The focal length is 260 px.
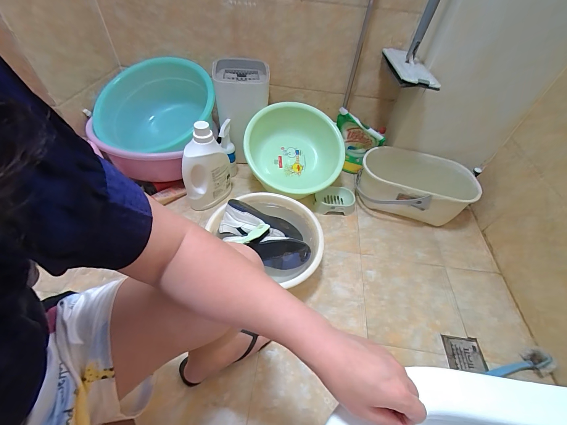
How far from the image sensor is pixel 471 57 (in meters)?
0.79

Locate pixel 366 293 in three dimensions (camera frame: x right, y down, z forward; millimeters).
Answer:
(259, 253, 813)

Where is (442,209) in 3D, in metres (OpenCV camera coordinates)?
(0.555, -0.011, 0.904)

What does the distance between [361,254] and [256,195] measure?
413mm

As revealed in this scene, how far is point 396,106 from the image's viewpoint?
3.370ft

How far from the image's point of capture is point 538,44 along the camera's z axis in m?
0.70

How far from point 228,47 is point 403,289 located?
1.05m

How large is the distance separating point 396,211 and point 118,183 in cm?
95.1

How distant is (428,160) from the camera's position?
0.95m

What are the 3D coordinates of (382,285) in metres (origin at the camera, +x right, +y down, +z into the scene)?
(0.317, 0.233, 0.831)

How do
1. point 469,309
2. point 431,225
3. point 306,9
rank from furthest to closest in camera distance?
point 431,225, point 306,9, point 469,309

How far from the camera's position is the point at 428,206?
0.90m

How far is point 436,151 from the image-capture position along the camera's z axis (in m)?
1.03

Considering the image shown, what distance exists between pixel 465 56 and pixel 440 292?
0.73 metres

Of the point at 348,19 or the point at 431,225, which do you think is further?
the point at 431,225

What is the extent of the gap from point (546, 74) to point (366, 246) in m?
0.72

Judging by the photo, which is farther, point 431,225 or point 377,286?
point 431,225

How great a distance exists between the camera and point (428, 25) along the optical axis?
82.3 centimetres

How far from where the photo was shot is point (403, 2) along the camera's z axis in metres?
0.78

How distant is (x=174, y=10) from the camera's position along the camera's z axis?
0.84m

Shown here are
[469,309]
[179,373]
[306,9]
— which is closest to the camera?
[179,373]

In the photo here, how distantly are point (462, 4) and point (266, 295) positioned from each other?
1.01 meters

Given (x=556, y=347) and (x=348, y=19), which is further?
(x=348, y=19)
